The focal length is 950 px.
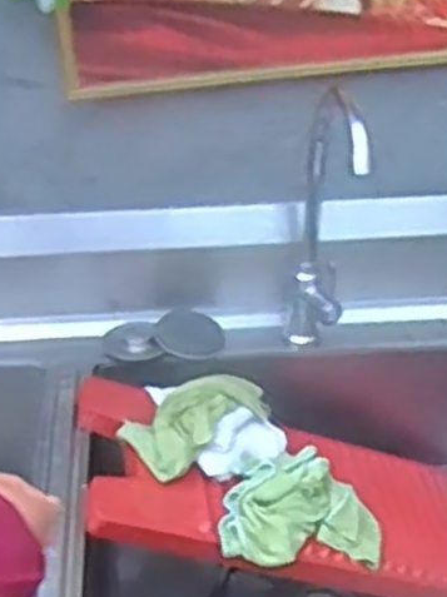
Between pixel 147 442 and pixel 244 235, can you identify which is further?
pixel 244 235

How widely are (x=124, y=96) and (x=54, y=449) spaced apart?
39.1 cm

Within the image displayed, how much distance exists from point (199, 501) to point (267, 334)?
0.25m

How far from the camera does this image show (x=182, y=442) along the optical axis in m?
0.93

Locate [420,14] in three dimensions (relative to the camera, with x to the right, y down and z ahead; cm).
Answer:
(20.4, -29.3, 104.1)

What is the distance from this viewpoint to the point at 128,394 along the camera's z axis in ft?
3.31

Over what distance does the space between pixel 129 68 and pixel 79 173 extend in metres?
0.15

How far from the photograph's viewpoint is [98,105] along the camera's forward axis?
43.11 inches

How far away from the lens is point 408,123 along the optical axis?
112.7 cm

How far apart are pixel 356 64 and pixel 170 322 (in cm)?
34.6

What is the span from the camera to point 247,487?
938 mm

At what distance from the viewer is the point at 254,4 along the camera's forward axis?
3.319 feet

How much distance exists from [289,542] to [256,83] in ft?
1.65

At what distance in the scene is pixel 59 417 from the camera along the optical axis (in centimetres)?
98.5

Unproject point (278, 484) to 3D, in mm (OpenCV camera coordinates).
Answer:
(56, 189, 950)

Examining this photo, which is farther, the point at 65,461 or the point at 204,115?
the point at 204,115

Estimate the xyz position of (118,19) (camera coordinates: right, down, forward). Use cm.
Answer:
(-10.7, -27.9, 99.8)

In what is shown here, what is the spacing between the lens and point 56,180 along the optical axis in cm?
113.0

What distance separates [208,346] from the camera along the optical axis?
1092 mm

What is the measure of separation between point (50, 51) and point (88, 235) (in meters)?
0.21
